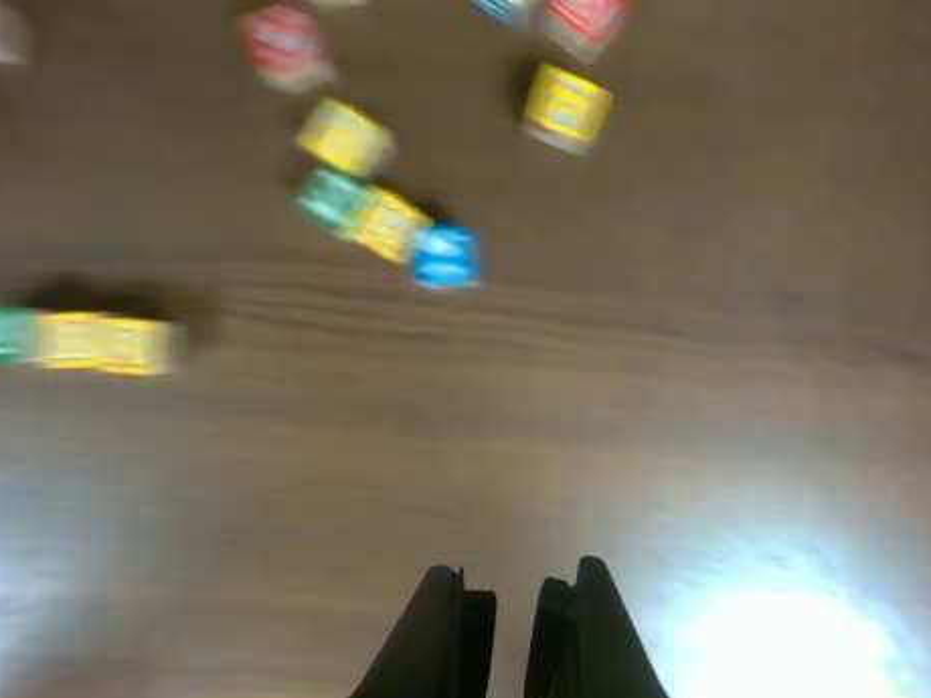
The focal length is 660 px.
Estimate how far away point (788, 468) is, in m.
0.406
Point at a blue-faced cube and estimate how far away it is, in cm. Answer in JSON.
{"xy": [446, 253], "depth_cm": 36.3}
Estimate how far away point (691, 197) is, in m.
0.393
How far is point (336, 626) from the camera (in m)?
0.409
